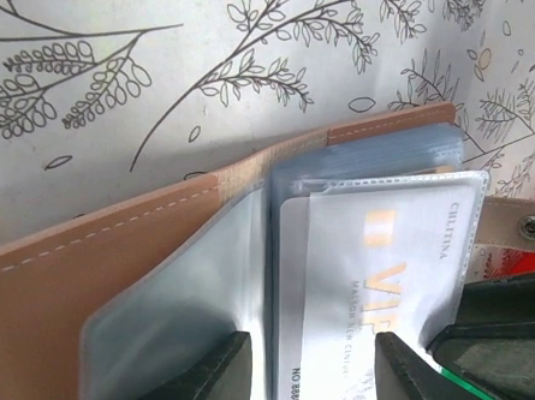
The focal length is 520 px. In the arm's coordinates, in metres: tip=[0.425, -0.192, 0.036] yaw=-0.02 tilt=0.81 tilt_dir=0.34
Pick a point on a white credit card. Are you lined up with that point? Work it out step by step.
White credit card: at (388, 236)
Going straight down, the gripper lands at: (305, 329)
Offset right in the image ~ 0.025 m
Offset up in the image ~ 0.024 m
Image right, in the arm's axes = (cos(yaw), sin(yaw)) = (cos(-0.02), sin(-0.02)) = (1.000, -0.020)
Image up, in the arm's axes = (-sin(yaw), cos(yaw)) = (0.020, 1.000)
Move = offset right * image right + offset up * image up = 0.025 * (1.000, -0.020) + 0.024 * (0.020, 1.000) = (0.025, 0.024) m
New position = tip + move = (0.425, -0.192) + (0.025, 0.024) = (0.450, -0.168) m
Distance to move = sqrt(0.025**2 + 0.024**2) = 0.035 m
Lined up (within 0.02 m)? 0.035 >= 0.02, so no
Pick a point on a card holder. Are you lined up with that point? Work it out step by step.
Card holder: at (13, 300)
Going straight down, the gripper lands at: (305, 329)
Offset right in the image ~ -0.066 m
Offset up in the image ~ 0.046 m
Image right, in the arm's axes = (cos(yaw), sin(yaw)) = (cos(-0.02), sin(-0.02)) = (1.000, -0.020)
Image up, in the arm's axes = (-sin(yaw), cos(yaw)) = (0.020, 1.000)
Move = offset right * image right + offset up * image up = -0.066 * (1.000, -0.020) + 0.046 * (0.020, 1.000) = (-0.065, 0.047) m
New position = tip + move = (0.425, -0.192) + (-0.065, 0.047) = (0.360, -0.145) m
Distance to move = sqrt((-0.065)**2 + 0.047**2) = 0.080 m
Lined up (within 0.02 m)? 0.080 >= 0.02, so no
